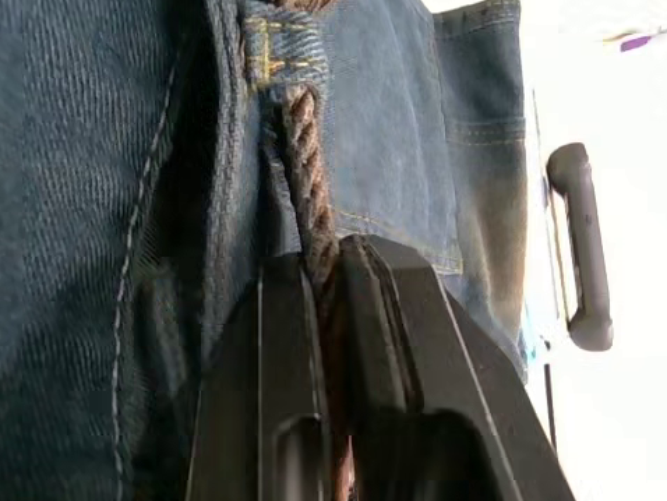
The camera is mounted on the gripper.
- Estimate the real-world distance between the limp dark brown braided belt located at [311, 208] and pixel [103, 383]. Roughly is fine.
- 4 cm
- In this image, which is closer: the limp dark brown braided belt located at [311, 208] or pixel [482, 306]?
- the limp dark brown braided belt located at [311, 208]
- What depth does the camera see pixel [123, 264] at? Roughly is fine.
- 8 cm
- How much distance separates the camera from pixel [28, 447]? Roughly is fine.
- 7 cm
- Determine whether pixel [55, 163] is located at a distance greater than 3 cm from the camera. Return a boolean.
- true
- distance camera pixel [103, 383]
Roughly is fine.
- 8 cm
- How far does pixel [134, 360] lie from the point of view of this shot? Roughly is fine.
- 8 cm
